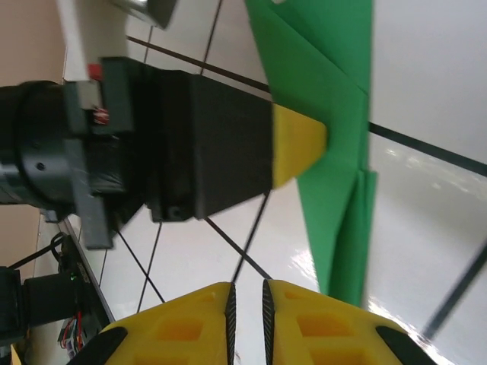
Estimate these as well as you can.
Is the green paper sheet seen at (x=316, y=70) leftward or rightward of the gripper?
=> right
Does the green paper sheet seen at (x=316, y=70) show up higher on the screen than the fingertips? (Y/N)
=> Y
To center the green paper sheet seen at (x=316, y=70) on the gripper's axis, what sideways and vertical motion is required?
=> right 3.5 centimetres / up 5.7 centimetres
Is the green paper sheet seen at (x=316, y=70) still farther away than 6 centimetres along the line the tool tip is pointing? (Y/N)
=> Y
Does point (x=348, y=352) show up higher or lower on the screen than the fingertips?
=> lower
